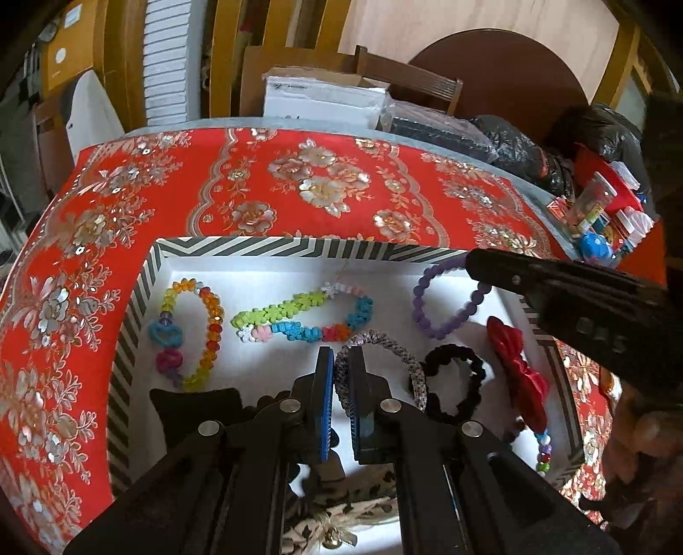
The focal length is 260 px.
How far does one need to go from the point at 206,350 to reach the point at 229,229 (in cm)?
12.1

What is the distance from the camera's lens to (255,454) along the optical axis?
0.186ft

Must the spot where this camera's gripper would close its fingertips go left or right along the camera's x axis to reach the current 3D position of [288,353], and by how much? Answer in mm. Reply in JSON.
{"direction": "left", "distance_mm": 35}

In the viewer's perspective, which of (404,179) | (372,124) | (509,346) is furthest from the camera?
(372,124)

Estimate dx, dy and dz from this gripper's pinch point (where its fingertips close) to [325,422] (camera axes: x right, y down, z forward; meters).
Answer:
(-0.005, 0.008, -0.055)

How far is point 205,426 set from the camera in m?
0.07

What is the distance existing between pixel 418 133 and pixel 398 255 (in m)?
0.45

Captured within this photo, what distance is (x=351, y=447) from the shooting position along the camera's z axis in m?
0.14

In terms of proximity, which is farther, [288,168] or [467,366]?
[288,168]

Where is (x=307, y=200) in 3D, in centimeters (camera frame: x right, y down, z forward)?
(-3.7, -9.3, 27.0)

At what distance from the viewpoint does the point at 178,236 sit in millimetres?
207

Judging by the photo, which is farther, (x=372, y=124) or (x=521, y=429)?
(x=372, y=124)

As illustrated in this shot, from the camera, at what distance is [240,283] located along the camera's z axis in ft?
0.61

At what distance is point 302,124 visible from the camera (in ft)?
1.34

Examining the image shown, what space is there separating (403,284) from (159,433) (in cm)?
21.8

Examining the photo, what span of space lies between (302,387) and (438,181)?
1.259 ft

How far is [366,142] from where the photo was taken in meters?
0.39

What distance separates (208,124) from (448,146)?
1.717 ft

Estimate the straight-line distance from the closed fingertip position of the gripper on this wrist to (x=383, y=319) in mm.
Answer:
76

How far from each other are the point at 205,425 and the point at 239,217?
0.21 metres

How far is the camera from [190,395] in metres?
0.11

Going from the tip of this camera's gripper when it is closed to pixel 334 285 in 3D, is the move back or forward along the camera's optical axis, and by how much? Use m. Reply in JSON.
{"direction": "forward", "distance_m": 0.070}

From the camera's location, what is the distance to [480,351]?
0.657 ft

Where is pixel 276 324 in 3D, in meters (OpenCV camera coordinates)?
(-0.044, 0.026, 0.174)

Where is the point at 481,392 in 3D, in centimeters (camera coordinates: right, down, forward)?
(11.2, 8.4, 17.8)

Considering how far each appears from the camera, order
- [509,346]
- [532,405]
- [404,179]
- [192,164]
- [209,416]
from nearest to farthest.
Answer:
1. [209,416]
2. [532,405]
3. [509,346]
4. [192,164]
5. [404,179]

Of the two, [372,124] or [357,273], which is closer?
[357,273]
